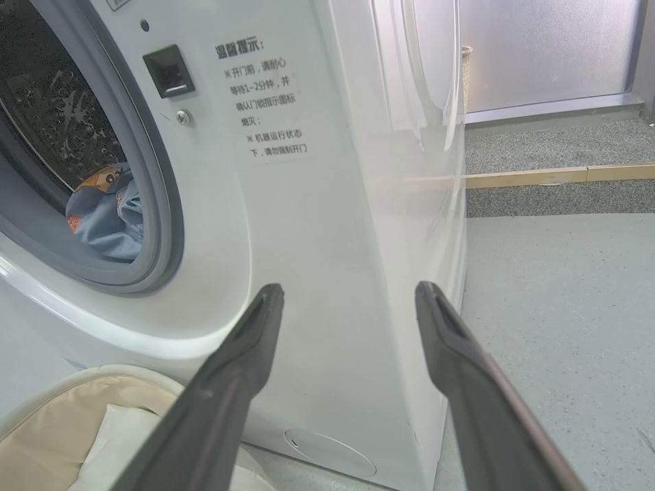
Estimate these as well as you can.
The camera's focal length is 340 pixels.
How much is the distance from the wooden strip @ 630,170 to the white washing machine @ 323,224?
A) 0.739 m
B) 0.425 m
A)
Distance between the spot at pixel 62,335 and the spot at pixel 260,444 please
A) 0.305 m
B) 0.562 m
A)
Which one's nearer, the white washing machine @ 323,224 or the spot at pixel 337,296?
A) the white washing machine @ 323,224
B) the spot at pixel 337,296
A)
Give me the depth of the spot at pixel 62,335.
A) 1.007 m
B) 0.468 m
B)
How far into the scene is the wooden strip @ 630,170, counting from the camera?
A) 1.187 m
B) 0.423 m
C) 0.597 m
D) 0.842 m
C)
